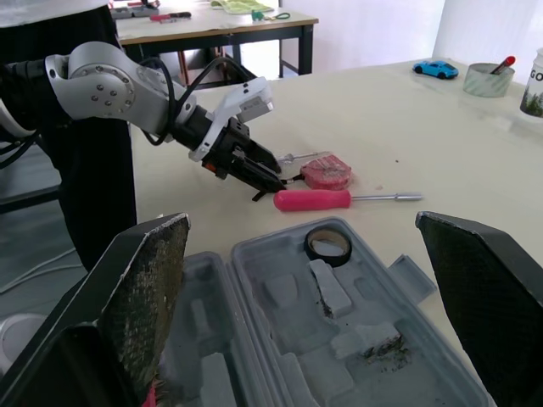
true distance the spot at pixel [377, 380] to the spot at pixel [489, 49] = 79 centimeters
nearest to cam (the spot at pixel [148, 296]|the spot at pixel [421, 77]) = the spot at pixel [148, 296]
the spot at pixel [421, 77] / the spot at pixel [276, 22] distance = 90 centimeters
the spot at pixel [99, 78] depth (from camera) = 29 centimeters
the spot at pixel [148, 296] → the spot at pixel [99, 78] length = 28 centimeters
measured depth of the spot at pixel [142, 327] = 7 centimeters
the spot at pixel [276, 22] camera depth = 143 centimeters
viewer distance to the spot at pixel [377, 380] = 22 centimeters
